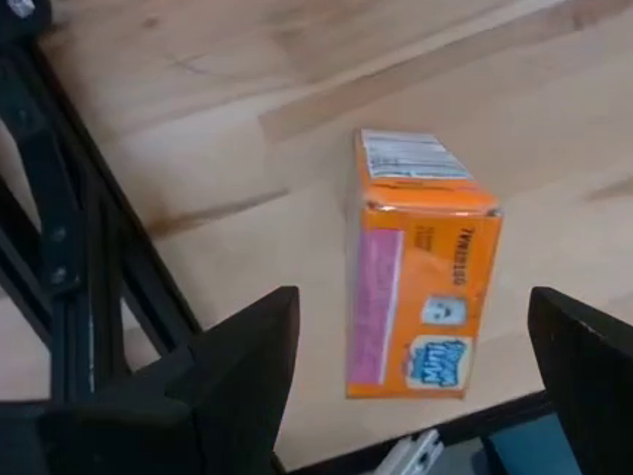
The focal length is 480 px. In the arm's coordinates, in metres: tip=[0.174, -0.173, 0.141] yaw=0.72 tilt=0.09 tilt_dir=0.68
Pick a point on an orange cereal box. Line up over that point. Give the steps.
Orange cereal box: at (420, 285)
Going straight down, the gripper lands at: (402, 253)
Offset right in the picture ~ 0.006 m
Offset up in the picture ~ -0.010 m
Picture right, in the arm's axes = (cos(yaw), sin(yaw)) = (cos(0.72), sin(0.72)) = (0.752, 0.659)
Picture up, in the arm's axes = (-sin(yaw), cos(yaw)) = (-0.659, 0.752)
Move = offset right * picture right + offset up * picture up = 0.006 * (0.752, 0.659) + (-0.010) * (-0.659, 0.752) = (0.011, -0.004) m
New position = tip + move = (0.174, -0.173) + (0.011, -0.004) = (0.185, -0.177) m
Distance to move = sqrt(0.011**2 + (-0.004)**2) = 0.012 m
Already lined up (within 0.02 m)? 0.012 < 0.02, so yes
